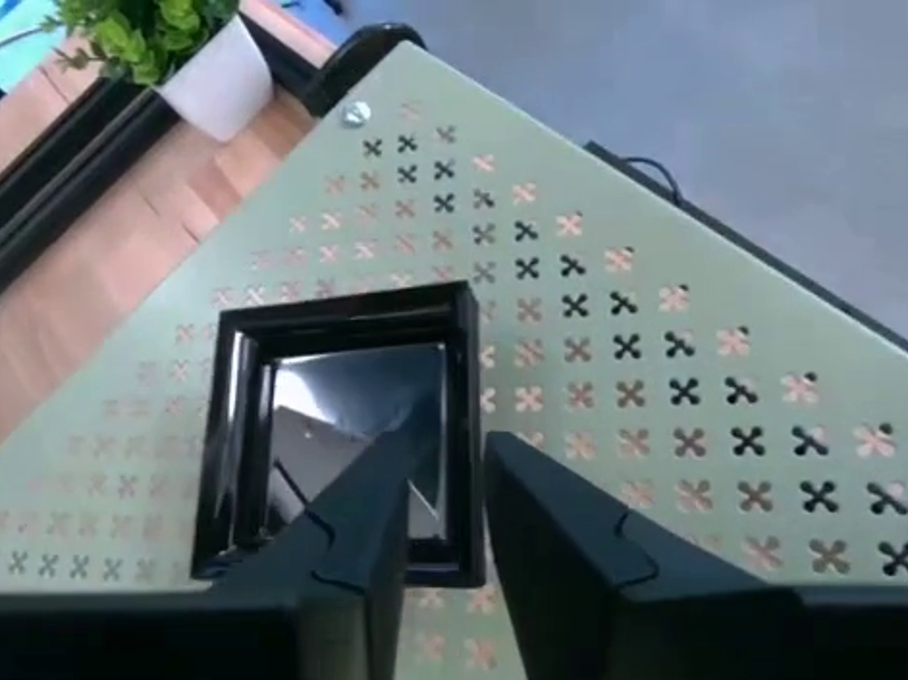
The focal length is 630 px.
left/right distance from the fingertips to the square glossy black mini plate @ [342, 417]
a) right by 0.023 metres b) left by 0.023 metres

b

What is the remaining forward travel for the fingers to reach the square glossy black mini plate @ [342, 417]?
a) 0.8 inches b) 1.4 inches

b

